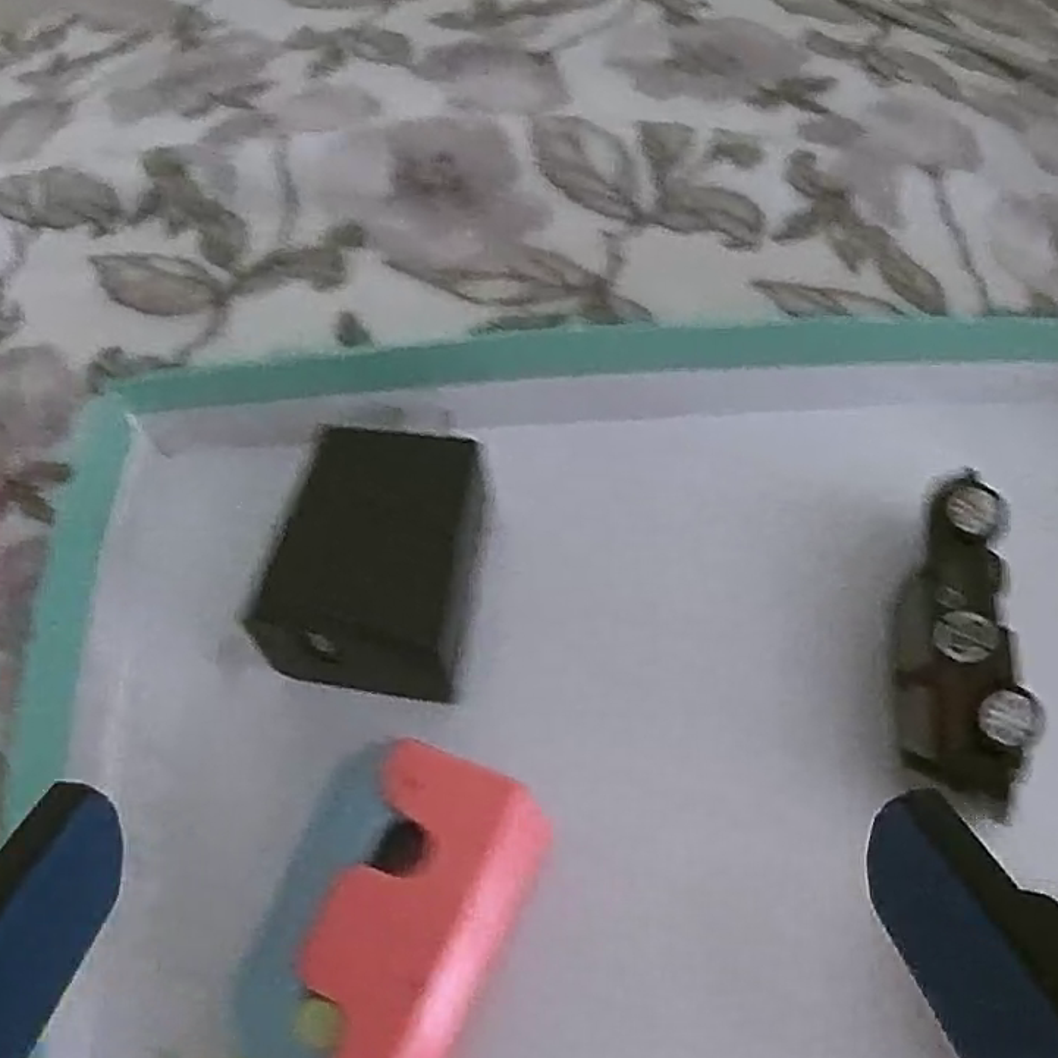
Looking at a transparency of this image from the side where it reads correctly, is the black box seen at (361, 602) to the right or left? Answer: left
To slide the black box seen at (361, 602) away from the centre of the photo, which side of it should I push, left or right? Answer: right
